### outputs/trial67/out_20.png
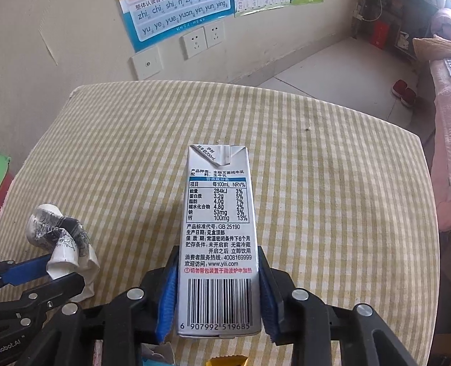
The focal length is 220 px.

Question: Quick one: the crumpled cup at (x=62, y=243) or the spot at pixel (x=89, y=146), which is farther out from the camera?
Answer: The spot at pixel (x=89, y=146).

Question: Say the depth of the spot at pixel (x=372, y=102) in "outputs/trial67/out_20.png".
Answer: 94.8 centimeters.

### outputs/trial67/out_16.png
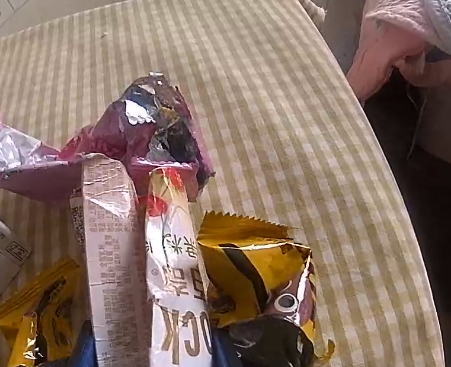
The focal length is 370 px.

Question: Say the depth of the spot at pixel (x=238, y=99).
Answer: 22.5 centimeters.

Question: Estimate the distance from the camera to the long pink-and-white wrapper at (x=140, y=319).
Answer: 9.8 centimeters.

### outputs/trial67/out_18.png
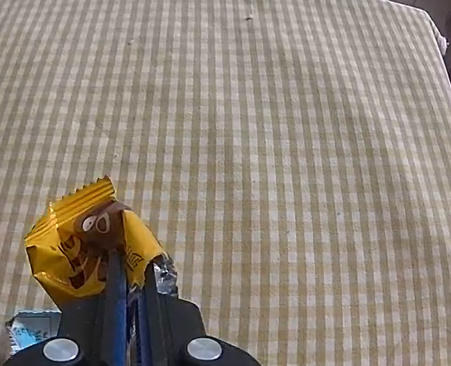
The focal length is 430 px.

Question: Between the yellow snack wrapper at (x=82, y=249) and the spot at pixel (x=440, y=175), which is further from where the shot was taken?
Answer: The spot at pixel (x=440, y=175).

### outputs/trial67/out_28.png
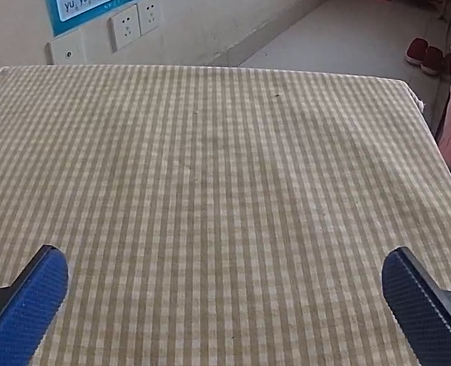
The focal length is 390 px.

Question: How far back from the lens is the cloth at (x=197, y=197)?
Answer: 32.3 centimeters.

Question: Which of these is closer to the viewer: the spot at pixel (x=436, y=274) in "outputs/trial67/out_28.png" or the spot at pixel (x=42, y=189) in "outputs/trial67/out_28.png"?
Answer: The spot at pixel (x=436, y=274) in "outputs/trial67/out_28.png".

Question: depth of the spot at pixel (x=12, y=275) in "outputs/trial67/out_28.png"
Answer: 26.0 centimeters.

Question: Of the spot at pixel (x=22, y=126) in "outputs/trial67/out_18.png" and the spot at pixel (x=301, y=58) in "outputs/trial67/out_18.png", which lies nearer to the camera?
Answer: The spot at pixel (x=22, y=126) in "outputs/trial67/out_18.png".

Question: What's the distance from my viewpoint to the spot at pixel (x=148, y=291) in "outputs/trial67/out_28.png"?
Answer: 26.0 centimeters.

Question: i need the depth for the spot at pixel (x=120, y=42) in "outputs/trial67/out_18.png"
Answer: 29.9 centimeters.

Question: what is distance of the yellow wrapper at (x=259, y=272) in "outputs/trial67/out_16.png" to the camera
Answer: 11.0 centimeters.

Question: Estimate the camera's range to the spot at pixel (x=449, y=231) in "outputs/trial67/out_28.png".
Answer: 28.8 centimeters.

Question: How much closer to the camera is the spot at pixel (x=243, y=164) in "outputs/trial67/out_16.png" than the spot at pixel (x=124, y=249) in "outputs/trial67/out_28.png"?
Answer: 8.6 centimeters.

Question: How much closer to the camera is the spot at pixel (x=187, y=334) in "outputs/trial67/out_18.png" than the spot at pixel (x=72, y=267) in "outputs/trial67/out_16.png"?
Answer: 6.1 centimeters.

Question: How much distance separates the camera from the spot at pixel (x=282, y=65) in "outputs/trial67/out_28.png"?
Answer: 141.3 centimeters.

